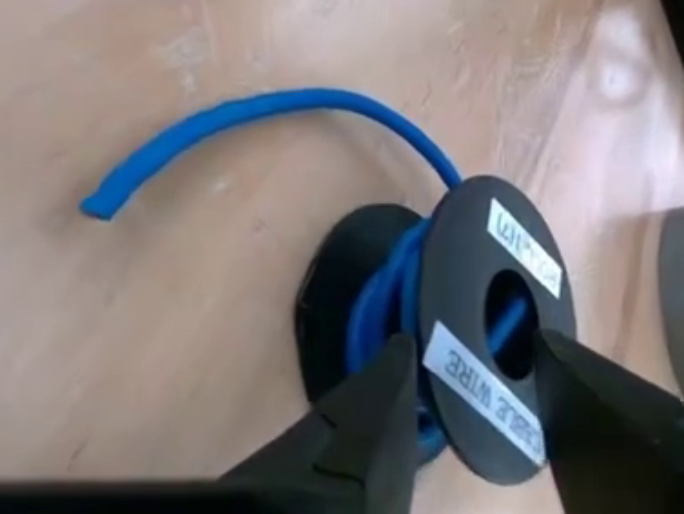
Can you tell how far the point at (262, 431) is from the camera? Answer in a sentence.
I'd say 11.5 centimetres.
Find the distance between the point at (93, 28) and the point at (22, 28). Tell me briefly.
About 1.1 centimetres.
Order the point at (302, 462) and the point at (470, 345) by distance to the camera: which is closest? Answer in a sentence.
The point at (302, 462) is the nearer one.
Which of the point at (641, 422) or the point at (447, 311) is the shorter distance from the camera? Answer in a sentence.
Pretty sure it's the point at (641, 422).
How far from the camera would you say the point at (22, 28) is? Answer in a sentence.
Its depth is about 9.7 centimetres.
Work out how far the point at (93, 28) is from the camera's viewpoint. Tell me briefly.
Approximately 10.4 centimetres.
